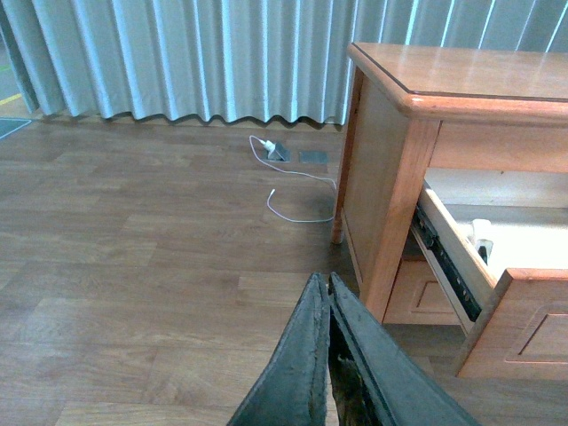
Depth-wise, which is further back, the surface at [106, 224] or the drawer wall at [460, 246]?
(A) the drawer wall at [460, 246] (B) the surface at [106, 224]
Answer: (B)
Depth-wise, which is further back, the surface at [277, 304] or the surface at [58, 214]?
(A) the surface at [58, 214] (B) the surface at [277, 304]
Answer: (A)
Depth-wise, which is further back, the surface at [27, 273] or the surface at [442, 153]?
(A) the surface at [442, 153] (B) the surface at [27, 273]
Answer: (B)
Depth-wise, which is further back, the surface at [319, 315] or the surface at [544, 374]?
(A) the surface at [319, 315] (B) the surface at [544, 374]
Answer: (B)
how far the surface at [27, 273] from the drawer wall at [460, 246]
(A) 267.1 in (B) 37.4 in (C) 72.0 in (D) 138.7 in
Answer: (B)
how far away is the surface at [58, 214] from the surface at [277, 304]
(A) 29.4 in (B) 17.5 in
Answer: (A)
